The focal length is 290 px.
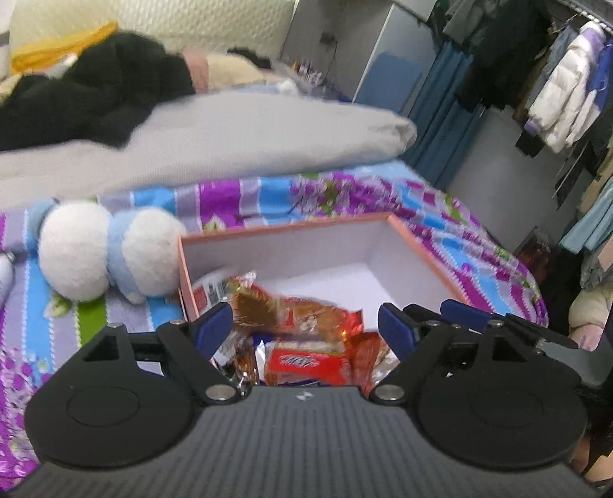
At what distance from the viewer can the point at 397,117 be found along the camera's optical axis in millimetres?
1015

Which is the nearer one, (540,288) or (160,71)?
(160,71)

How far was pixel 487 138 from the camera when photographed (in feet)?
6.21

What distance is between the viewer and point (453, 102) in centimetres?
193.1

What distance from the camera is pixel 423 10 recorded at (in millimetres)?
1422

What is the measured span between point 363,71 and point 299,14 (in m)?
0.61

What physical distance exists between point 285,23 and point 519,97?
1.56 meters

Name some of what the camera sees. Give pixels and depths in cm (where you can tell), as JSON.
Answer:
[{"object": "plush toy", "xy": [107, 252], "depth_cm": 29.2}, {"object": "snack packets", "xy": [306, 337], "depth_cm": 34.2}, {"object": "clothes rack", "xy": [555, 84]}, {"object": "bedspread", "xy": [440, 214]}, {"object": "folded quilt", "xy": [238, 138], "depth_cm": 61.8}, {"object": "box", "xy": [417, 252], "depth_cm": 42.6}]

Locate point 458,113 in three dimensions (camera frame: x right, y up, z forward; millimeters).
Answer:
(1237, 1029, 1934)

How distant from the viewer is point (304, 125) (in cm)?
77.3

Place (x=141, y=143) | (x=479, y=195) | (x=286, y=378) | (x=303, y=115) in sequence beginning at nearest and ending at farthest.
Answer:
(x=286, y=378)
(x=141, y=143)
(x=303, y=115)
(x=479, y=195)

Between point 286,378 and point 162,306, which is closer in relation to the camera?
point 286,378

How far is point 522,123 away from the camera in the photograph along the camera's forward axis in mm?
1085

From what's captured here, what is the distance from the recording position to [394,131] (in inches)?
38.68

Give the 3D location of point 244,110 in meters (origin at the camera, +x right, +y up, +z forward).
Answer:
(-0.175, 0.370, 0.743)

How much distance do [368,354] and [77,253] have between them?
0.37 meters

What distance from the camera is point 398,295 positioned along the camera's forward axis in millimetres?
471

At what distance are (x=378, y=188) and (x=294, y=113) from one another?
14.43 inches
